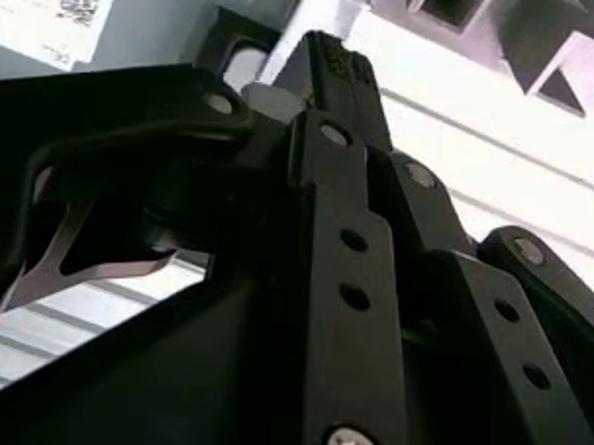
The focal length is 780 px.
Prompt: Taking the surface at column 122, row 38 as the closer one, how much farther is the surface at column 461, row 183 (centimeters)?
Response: approximately 22.6cm

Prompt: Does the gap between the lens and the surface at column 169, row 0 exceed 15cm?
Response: yes

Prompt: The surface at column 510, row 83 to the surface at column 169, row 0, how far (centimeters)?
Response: approximately 24.2cm

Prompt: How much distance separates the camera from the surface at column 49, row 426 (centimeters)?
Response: approximately 6.5cm

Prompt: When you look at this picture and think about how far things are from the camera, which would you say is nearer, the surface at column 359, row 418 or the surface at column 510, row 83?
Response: the surface at column 359, row 418

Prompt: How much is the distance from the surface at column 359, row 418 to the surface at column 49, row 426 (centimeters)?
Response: approximately 2.6cm

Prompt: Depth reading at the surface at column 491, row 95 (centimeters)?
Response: approximately 40.5cm

